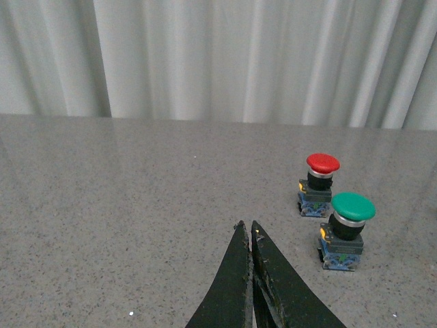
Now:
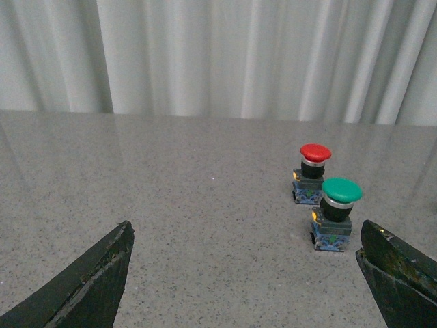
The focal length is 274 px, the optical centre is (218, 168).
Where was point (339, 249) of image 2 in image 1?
[349, 268]
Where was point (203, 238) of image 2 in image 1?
[203, 255]
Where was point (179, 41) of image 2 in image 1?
[179, 43]
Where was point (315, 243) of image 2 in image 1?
[324, 262]
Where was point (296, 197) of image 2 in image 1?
[302, 210]
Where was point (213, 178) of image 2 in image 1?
[214, 187]
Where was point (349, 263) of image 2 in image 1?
[360, 284]
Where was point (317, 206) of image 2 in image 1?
[326, 220]
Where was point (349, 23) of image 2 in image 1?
[356, 24]
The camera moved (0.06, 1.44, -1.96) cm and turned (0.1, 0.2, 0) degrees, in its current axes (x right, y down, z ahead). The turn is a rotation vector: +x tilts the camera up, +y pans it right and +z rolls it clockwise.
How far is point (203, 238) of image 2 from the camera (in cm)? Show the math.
Same point in image 1: (203, 255)
Lens distortion: small
Without the rotation = (203, 255) rotated by (-0.1, -0.2, 0) degrees = (202, 256)
Disparity in y = 256 − 238 = 18 px
Pixels from centre = 256 − 168 = 88 px
Depth = (focal length × move down − pixels from centre × move ahead) / disparity = (274 × 1.44 − 88 × (-1.96)) / 18 = (394.56 − (-172.48)) / 18 = 567.04 / 18 = 31.5 cm
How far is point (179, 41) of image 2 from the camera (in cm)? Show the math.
Same point in image 1: (179, 43)
Lens distortion: small
Without the rotation = (179, 43) rotated by (-0.1, -0.2, 0) degrees = (178, 44)
Disparity in y = 44 − 41 = 3 px, too small to triangulate
Estimated depth ≈ 59.2 cm
